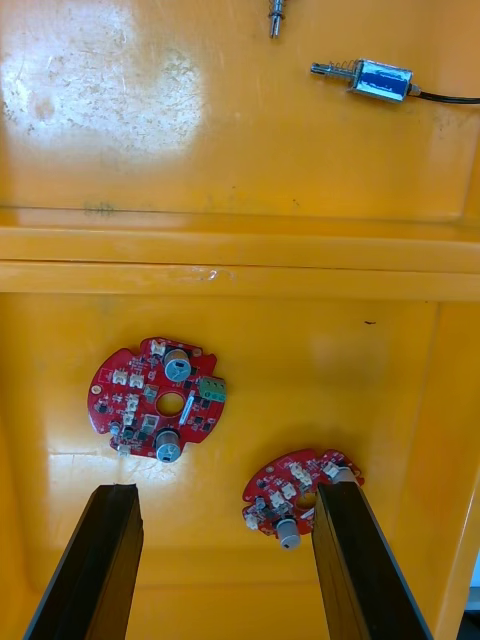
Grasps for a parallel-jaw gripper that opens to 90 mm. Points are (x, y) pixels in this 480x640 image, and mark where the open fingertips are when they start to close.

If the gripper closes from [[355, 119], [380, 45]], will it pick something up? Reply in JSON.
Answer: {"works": true}

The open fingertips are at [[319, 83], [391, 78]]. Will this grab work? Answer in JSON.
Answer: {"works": false, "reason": "too_narrow"}

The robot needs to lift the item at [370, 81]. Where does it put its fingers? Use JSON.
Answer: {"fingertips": [[346, 116], [365, 43]]}

